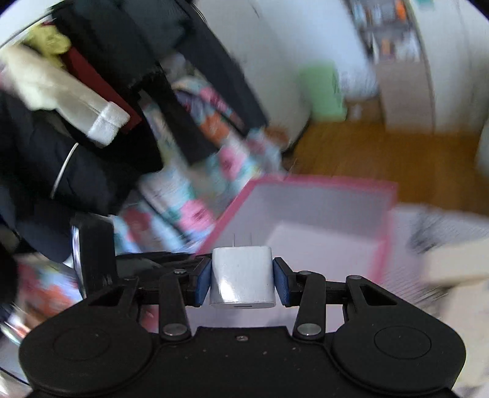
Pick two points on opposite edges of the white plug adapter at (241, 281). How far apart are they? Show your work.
Actual span ≈ 3.5 cm
Opposite edges: (241, 246), (242, 308)
Apparent span = √((242 - 241)² + (308 - 246)²) = 62 px
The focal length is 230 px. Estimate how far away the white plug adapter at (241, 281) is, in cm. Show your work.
Depth = focal length × actual span / apparent span = 230 × 3.5 / 62 = 13.0 cm
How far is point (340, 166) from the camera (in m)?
1.562
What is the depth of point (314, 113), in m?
2.210
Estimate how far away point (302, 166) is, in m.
1.766
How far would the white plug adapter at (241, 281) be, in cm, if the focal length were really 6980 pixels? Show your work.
Depth = focal length × actual span / apparent span = 6980 × 3.5 / 62 = 394.0 cm
